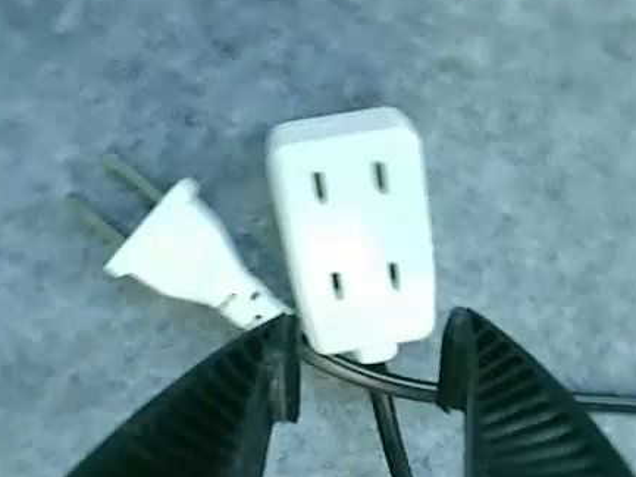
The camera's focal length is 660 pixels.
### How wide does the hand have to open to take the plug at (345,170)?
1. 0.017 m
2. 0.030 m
2.

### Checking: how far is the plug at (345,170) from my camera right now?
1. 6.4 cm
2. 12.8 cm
2.

